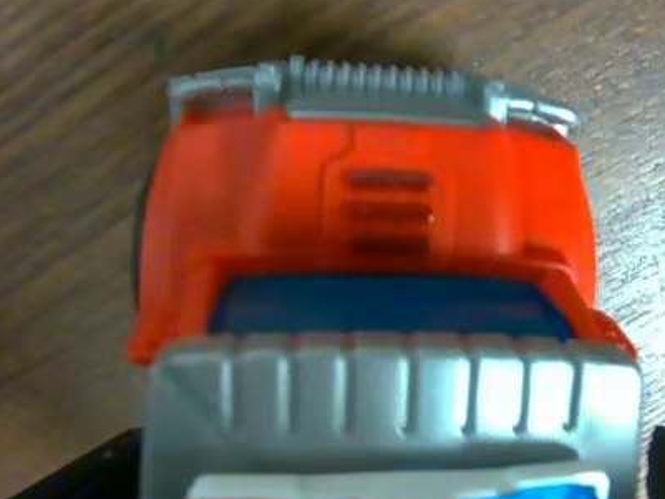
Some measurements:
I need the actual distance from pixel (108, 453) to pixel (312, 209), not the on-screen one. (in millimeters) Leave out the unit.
50
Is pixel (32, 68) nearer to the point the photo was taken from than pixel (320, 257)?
no
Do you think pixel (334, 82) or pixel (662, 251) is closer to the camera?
pixel (334, 82)
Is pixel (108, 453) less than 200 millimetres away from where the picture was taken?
yes
